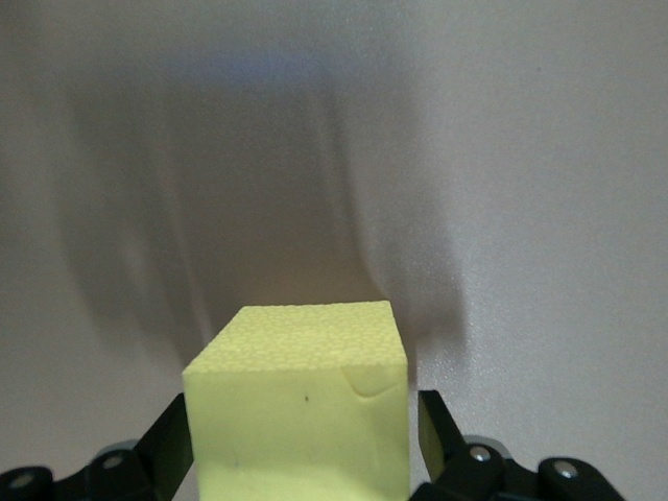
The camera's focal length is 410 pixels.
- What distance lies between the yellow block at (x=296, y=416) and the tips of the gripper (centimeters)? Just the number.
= 6.2
